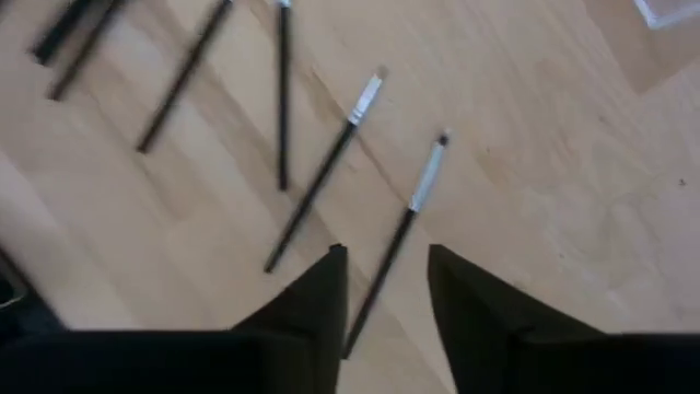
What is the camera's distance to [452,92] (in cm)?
19.7

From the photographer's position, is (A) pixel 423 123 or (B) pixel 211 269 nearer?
(A) pixel 423 123

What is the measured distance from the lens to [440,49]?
19.4cm

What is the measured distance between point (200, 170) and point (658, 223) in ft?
0.880

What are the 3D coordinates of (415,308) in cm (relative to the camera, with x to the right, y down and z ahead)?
(3.9, 6.7, 21.7)

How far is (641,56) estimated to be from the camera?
187 mm

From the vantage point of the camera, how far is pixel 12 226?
0.230 metres

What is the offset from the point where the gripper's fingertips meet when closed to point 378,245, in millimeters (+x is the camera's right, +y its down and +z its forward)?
(6, 10, 104)

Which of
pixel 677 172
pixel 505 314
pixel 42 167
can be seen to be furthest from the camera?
pixel 42 167

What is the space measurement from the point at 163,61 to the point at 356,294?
180mm

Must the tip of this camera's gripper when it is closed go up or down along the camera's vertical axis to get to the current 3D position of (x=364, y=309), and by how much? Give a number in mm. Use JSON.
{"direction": "down", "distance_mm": 50}

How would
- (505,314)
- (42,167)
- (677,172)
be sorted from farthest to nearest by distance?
(42,167) > (677,172) > (505,314)

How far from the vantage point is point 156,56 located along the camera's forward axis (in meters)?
0.206

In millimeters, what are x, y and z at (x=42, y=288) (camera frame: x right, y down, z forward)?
(-207, 60, 235)

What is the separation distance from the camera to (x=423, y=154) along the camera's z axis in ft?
0.667

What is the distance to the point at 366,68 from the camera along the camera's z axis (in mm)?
198

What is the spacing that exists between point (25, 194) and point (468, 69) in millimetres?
284

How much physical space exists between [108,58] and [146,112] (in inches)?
1.48

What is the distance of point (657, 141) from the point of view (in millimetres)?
193

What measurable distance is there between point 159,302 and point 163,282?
0.047 feet

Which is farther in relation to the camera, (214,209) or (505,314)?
(214,209)

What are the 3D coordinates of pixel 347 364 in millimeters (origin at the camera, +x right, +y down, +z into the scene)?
(-3, 107, 226)

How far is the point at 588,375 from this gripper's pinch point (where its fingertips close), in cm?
6.9

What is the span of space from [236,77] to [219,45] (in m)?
0.020

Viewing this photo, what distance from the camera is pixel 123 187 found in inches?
8.65

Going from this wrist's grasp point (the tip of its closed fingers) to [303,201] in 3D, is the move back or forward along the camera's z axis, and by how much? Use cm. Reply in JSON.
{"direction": "forward", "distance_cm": 10.3}

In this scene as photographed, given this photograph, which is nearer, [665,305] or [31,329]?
[665,305]
